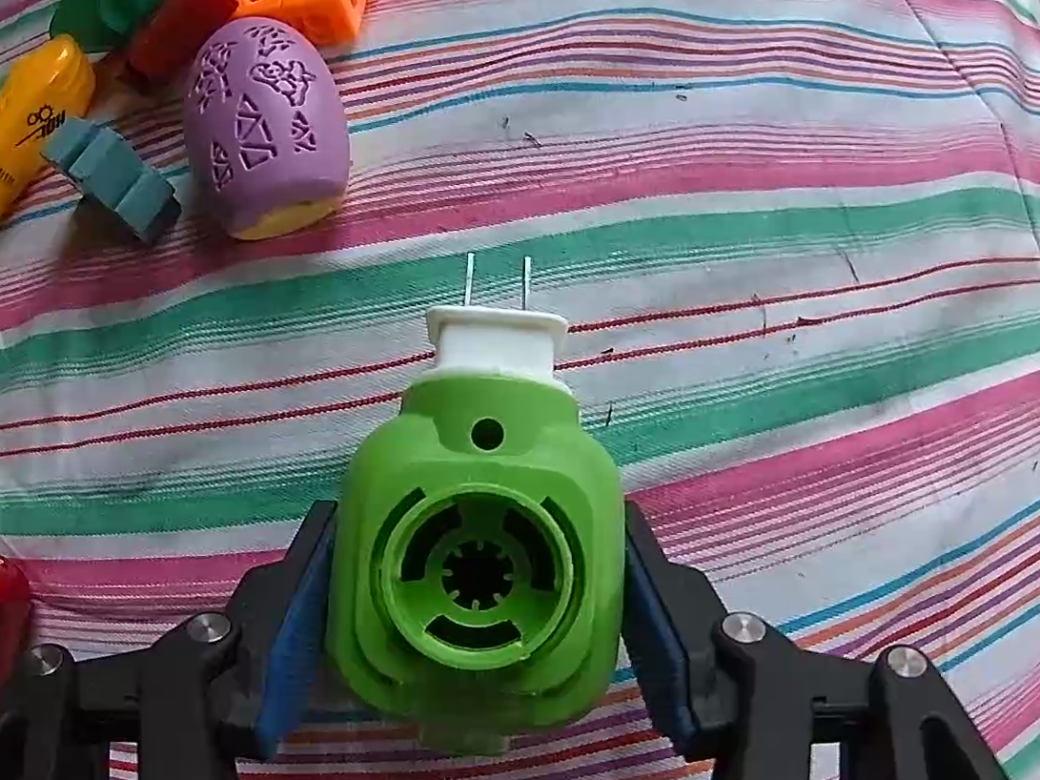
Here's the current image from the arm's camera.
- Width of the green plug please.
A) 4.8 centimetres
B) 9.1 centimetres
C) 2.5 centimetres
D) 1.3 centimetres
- A
